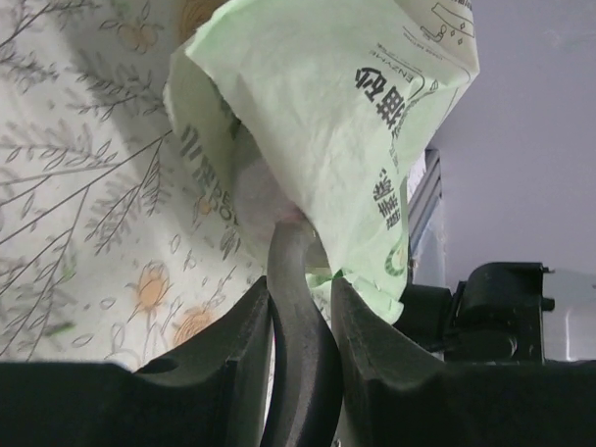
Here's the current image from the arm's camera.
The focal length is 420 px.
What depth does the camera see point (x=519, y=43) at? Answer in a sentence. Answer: It's about 50.9cm away.
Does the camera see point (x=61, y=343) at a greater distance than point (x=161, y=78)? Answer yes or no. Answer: no
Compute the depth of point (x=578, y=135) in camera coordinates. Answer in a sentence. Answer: It's about 52.9cm away.
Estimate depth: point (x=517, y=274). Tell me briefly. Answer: 35.5cm.
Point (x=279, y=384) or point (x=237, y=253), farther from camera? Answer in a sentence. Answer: The farther one is point (x=237, y=253).
